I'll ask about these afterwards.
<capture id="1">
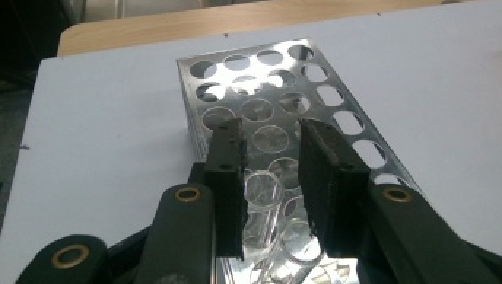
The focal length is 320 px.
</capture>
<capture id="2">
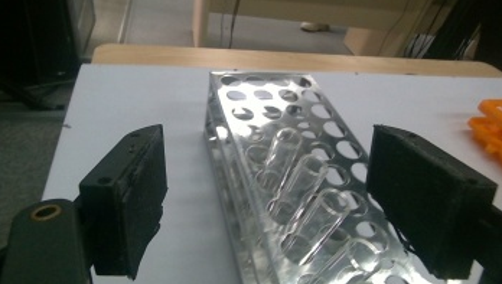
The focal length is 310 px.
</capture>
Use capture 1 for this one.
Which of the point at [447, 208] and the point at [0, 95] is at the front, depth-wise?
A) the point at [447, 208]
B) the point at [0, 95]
A
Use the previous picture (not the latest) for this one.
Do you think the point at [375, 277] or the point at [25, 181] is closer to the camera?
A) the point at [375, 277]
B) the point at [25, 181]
A
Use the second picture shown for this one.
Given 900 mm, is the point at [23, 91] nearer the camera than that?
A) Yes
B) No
B
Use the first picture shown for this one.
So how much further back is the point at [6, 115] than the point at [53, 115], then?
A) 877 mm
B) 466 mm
A
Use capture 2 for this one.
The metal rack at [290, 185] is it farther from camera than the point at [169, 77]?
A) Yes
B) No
B
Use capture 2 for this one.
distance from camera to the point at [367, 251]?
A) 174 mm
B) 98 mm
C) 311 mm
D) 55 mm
A
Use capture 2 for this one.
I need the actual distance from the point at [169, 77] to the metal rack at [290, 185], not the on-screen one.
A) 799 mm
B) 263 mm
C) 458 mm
B
